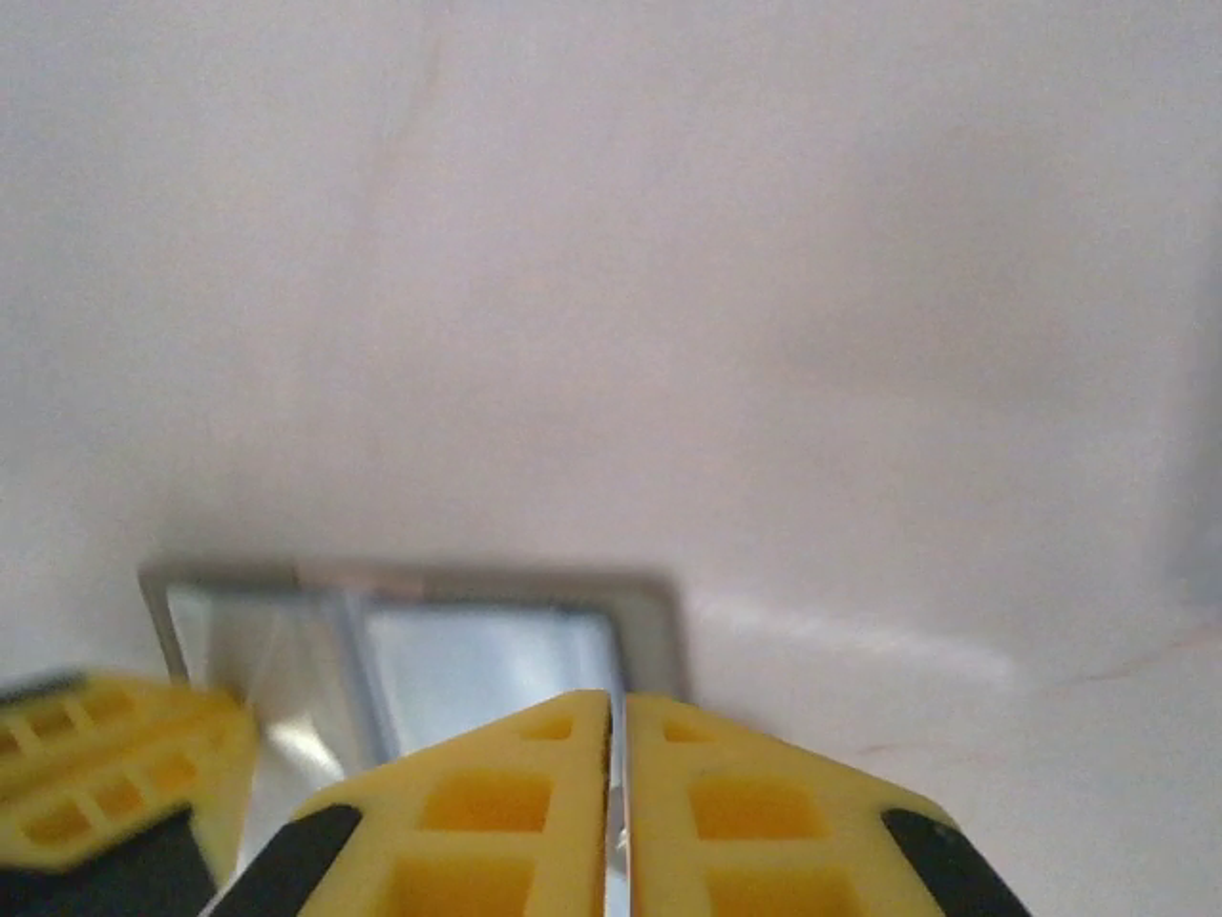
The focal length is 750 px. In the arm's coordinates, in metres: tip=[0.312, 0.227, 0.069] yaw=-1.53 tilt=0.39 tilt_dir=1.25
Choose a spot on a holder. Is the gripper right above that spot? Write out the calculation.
Holder: pixel (478, 650)
Where the gripper would land: (727, 537)
Gap right in the picture ≈ -0.058 m
Gap up in the picture ≈ -0.039 m
Picture right, in the arm's axes = (cos(yaw), sin(yaw)) = (cos(-1.53), sin(-1.53)) = (0.041, -0.999)
Picture up, in the arm's axes = (-sin(yaw), cos(yaw)) = (0.999, 0.041)
Move = gap right * picture right + gap up * picture up = -0.058 * (0.041, -0.999) + (-0.039) * (0.999, 0.041) = (-0.041, 0.056) m
New position = tip + move = (0.312, 0.227) + (-0.041, 0.056) = (0.271, 0.283) m
Distance to move = sqrt((-0.041)^2 + 0.056^2) = 0.069 m
Lined up (within 0.02 m)? 0.069 >= 0.02, so no
